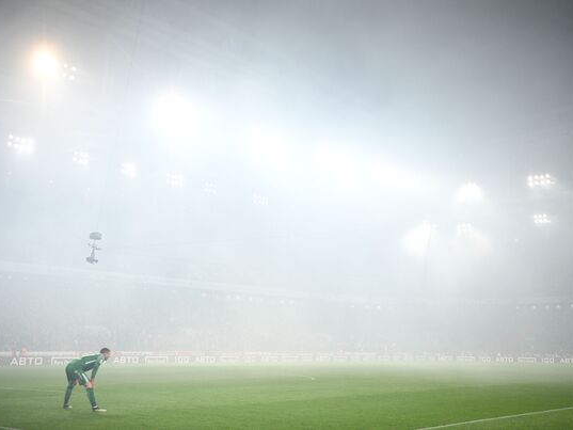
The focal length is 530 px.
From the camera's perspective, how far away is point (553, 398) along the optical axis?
665 inches

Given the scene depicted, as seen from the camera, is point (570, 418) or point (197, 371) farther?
point (197, 371)

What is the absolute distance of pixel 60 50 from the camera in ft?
109

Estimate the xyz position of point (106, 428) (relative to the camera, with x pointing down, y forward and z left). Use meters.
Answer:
(4.28, 10.61, 3.62)

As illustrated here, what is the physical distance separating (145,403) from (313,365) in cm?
2713

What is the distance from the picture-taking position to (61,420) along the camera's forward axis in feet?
37.9

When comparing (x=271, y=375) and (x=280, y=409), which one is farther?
(x=271, y=375)

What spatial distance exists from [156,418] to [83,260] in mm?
38443

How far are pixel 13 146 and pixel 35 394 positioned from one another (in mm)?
29749

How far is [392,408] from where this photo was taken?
1424 cm

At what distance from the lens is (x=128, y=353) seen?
40493 millimetres

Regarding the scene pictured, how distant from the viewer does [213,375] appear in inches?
1055

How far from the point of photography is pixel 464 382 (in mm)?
23255

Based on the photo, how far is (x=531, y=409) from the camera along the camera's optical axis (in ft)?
46.4

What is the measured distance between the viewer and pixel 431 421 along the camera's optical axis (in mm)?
11726

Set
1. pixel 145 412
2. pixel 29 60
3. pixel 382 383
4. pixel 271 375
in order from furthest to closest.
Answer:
1. pixel 29 60
2. pixel 271 375
3. pixel 382 383
4. pixel 145 412

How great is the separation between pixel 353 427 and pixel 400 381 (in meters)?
13.5

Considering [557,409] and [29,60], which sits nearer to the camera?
[557,409]

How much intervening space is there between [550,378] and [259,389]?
55.2 feet

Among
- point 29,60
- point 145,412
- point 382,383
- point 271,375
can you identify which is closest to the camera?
point 145,412

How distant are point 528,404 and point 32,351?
107 ft

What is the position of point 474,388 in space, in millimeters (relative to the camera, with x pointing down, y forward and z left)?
(6617, 20011, -7145)

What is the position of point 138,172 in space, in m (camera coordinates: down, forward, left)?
(-3.85, 47.75, 13.39)
